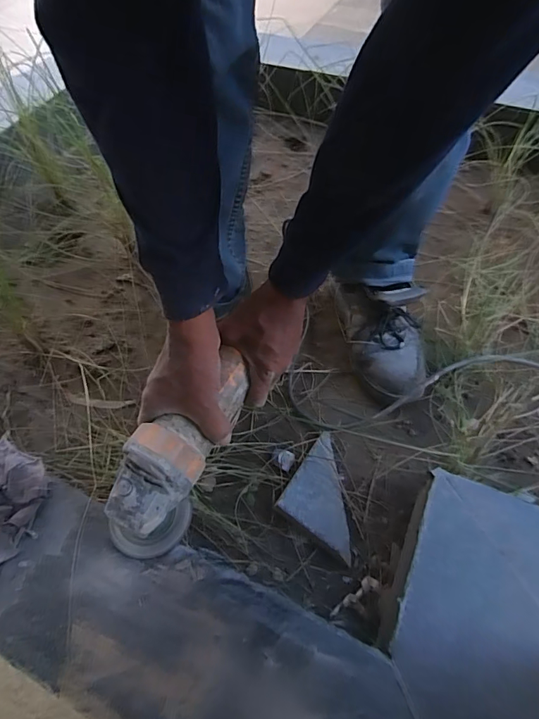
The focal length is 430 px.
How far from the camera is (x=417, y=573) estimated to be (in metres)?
0.410

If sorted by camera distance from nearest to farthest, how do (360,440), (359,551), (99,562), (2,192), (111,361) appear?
1. (99,562)
2. (359,551)
3. (360,440)
4. (111,361)
5. (2,192)

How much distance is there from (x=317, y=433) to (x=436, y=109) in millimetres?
430

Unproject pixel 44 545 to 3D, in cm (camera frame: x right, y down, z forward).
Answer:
(-23.3, 19.2, 44.2)

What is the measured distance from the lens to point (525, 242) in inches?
30.94

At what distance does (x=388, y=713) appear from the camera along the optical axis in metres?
0.356

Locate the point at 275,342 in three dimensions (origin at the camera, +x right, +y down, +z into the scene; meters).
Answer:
(0.006, -0.017, 0.432)

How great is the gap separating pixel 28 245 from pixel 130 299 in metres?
0.253

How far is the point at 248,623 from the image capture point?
1.302 feet

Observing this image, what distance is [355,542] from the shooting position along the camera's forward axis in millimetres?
529

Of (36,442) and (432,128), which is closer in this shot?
(432,128)

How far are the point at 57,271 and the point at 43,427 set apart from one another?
347 millimetres

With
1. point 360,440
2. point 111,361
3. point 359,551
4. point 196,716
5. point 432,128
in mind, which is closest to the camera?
point 432,128

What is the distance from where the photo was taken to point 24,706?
321 mm

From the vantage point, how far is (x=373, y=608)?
18.95 inches

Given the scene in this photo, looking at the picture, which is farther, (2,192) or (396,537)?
(2,192)

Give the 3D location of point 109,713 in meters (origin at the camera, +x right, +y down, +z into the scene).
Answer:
(-0.136, 0.300, 0.361)

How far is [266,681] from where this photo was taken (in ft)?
1.218

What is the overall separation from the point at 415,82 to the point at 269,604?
43.4 centimetres

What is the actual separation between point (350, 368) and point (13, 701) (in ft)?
1.779

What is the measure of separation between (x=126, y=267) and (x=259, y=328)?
0.483 metres

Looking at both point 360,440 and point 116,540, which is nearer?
point 116,540

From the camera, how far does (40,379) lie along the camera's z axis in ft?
2.187
